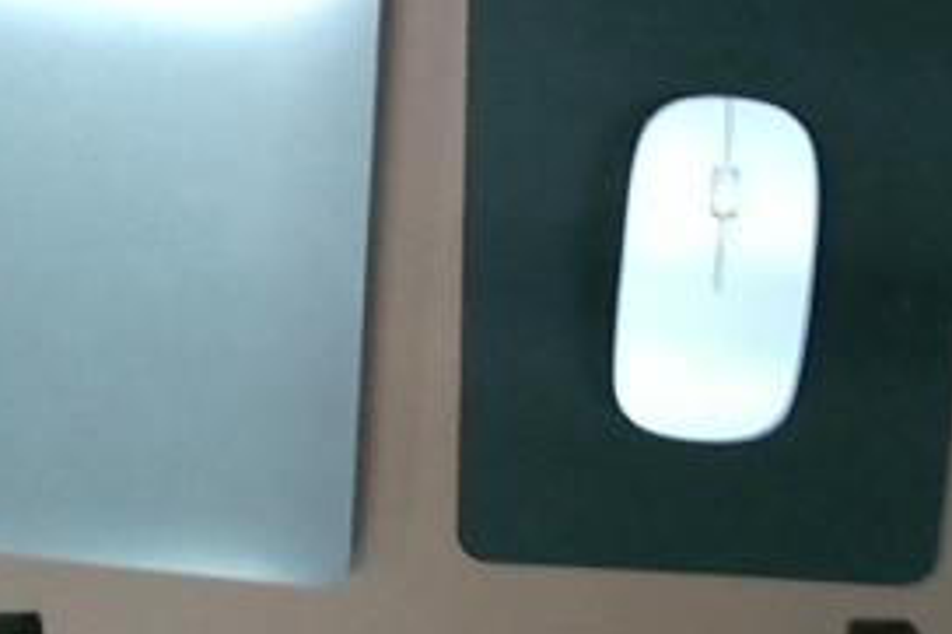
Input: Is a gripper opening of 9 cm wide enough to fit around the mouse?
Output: Yes.
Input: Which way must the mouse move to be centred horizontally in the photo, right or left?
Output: Left.
